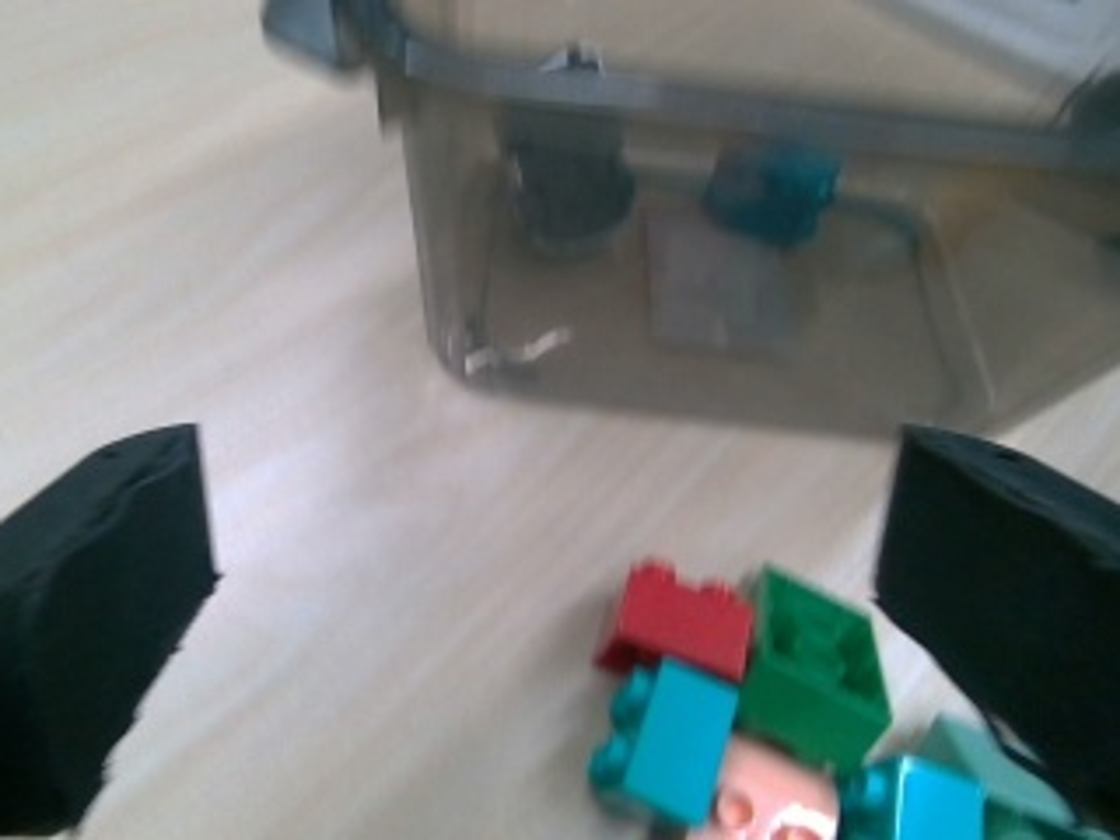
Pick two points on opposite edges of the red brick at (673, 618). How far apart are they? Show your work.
True span: about 3.4 cm
Endpoints: (614, 613), (754, 626)
Apparent span = sqrt((754 - 614)^2 + (626 - 613)^2) = 141 px
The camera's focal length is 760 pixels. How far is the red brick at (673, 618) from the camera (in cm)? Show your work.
Distance = focal length * true span / apparent span = 760 * 3.4 / 141 = 18.3 cm
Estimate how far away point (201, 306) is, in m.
0.264
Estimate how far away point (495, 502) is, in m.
0.231
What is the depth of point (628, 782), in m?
0.165
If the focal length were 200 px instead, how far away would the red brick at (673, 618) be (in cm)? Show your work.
Distance = focal length * true span / apparent span = 200 * 3.4 / 141 = 4.8 cm
